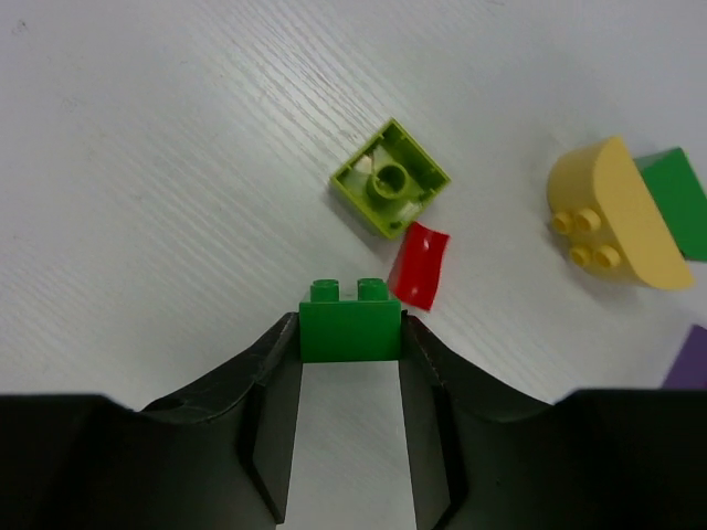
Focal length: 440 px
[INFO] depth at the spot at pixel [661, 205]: 157 millimetres
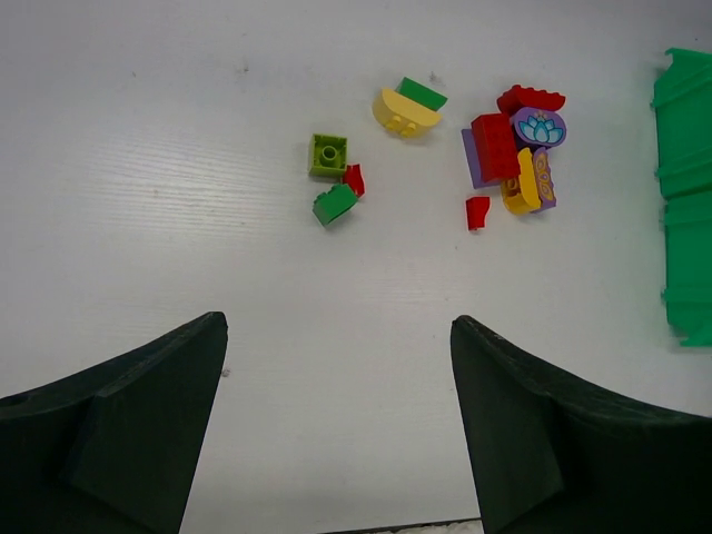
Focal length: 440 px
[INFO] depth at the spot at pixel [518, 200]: 434 millimetres
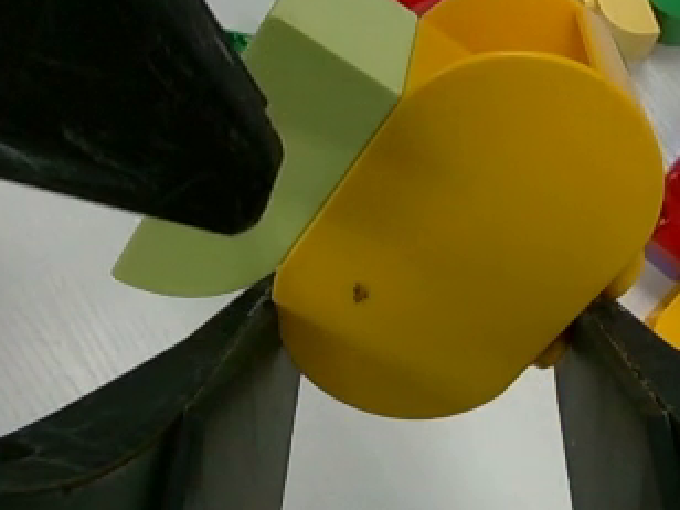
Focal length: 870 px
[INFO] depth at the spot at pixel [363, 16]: 113 millimetres
